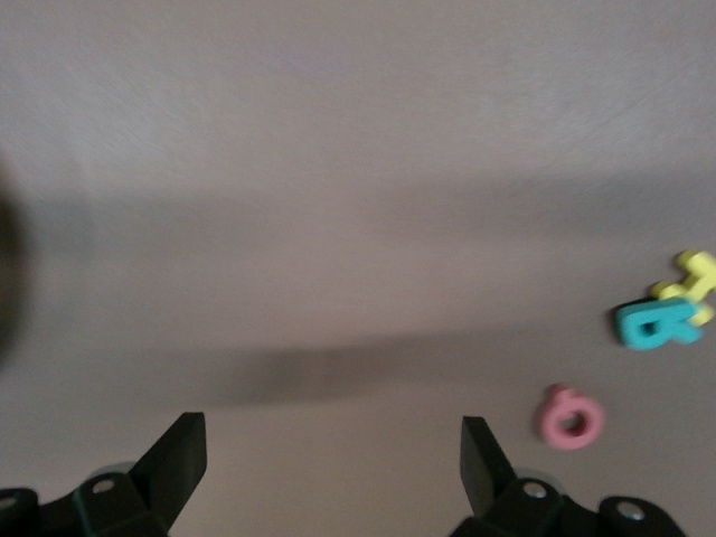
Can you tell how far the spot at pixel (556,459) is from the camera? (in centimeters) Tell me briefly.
Somewhere near 25.2 centimetres.
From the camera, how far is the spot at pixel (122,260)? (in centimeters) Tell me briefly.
Maybe 21.7 centimetres.
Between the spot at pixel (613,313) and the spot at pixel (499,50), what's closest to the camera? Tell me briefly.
The spot at pixel (499,50) is nearer the lens.
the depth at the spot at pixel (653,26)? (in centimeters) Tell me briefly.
I'd estimate 19.8 centimetres.
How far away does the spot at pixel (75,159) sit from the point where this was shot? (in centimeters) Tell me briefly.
20.5 centimetres from the camera.
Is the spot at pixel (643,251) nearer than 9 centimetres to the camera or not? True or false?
false
